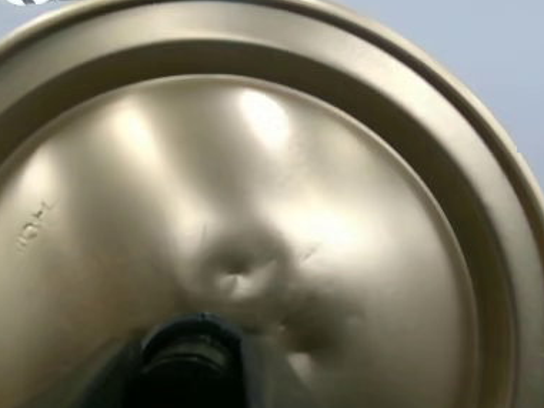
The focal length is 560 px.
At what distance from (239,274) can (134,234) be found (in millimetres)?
33

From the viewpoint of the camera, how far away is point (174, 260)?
0.162 metres

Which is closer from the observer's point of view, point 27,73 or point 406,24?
point 27,73

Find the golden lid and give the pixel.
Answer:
[357,237]

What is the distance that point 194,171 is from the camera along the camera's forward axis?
6.50 inches

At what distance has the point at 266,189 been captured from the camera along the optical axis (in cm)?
16.6

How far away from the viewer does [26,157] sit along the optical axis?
0.540ft

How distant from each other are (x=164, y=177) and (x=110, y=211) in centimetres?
1.9

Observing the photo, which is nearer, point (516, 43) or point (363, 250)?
point (363, 250)

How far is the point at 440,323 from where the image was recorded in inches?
6.53

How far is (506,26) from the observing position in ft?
1.357

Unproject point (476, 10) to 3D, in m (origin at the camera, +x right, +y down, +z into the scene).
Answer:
(0.149, -0.141, 0.413)

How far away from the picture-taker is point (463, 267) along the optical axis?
0.168m

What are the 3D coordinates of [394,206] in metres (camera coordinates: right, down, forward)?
(0.037, 0.001, 0.169)

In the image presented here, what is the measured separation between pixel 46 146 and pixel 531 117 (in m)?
0.357

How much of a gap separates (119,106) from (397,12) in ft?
0.972

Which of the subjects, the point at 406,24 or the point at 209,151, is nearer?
the point at 209,151

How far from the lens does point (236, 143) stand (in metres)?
0.166
